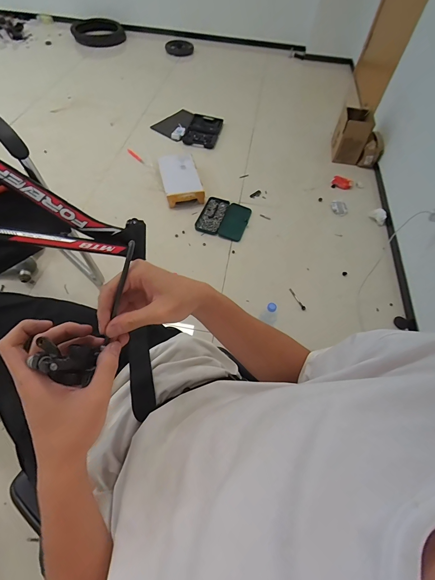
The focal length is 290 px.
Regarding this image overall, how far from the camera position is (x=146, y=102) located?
207.2 centimetres

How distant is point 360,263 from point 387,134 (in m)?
0.704

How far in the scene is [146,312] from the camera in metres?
0.311

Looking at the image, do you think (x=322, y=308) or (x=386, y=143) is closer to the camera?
(x=322, y=308)

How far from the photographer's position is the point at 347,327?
3.958 ft

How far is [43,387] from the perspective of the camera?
252 mm

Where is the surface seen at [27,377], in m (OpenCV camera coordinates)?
(-0.166, 0.077, 0.252)

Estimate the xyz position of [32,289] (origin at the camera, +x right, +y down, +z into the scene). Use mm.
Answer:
(-775, -2, 1205)

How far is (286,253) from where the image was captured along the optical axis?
138.4cm

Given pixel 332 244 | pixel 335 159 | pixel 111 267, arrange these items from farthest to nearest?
pixel 335 159 > pixel 332 244 > pixel 111 267

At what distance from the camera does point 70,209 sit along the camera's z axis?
0.783 metres

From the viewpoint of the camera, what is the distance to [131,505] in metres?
0.290

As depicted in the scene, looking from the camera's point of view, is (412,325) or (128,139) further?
(128,139)

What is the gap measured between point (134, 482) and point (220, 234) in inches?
47.75

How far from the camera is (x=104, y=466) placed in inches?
13.51

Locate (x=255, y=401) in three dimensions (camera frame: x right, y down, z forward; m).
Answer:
(0.043, 0.125, 0.321)

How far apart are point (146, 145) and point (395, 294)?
5.157 ft

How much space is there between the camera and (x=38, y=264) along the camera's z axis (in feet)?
4.133

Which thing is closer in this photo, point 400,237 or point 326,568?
point 326,568

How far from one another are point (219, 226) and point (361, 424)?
4.222 ft

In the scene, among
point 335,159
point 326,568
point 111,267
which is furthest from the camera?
point 335,159

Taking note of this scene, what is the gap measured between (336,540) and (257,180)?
1.642 meters

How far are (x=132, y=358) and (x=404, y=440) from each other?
0.356m
